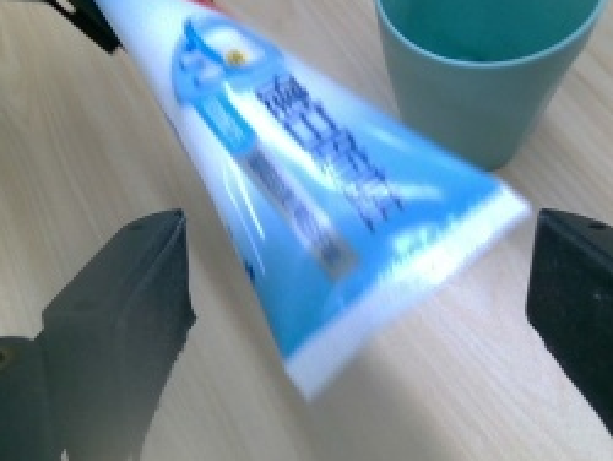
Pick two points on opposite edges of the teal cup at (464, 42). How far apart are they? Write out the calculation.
True size ≈ 7.1 cm
Endpoints: (383, 42), (584, 42)
Apparent size = 584 − 383 = 201 px
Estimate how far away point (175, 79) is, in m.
0.133
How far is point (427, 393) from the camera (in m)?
0.242
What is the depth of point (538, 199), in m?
0.268
